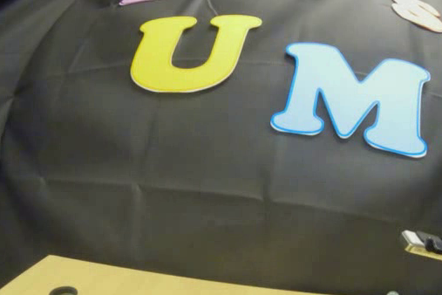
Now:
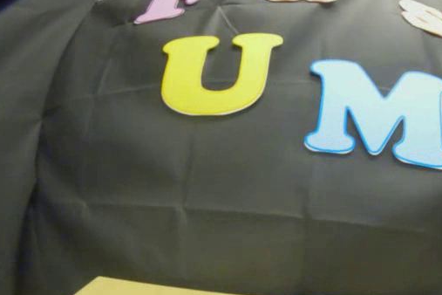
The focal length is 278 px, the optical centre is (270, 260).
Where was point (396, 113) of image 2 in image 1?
[370, 98]
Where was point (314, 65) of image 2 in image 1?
[290, 47]
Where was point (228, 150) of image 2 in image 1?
[191, 127]
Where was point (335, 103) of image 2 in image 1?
[307, 84]
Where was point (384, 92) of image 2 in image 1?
[360, 77]
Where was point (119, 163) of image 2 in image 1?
[81, 139]
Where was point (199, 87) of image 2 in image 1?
[168, 65]
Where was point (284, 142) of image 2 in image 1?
[250, 122]
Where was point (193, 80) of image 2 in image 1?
[164, 58]
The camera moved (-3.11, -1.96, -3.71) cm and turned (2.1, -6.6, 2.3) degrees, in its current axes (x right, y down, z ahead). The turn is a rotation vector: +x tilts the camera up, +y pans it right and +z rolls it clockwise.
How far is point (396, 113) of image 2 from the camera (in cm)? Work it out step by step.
Same point in image 1: (370, 98)
Lens distortion: too large to triangulate
Depth by eye ≈ 59.7 cm
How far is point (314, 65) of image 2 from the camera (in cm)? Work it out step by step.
Same point in image 1: (290, 47)
Lens distortion: too large to triangulate
Depth by eye ≈ 57.5 cm
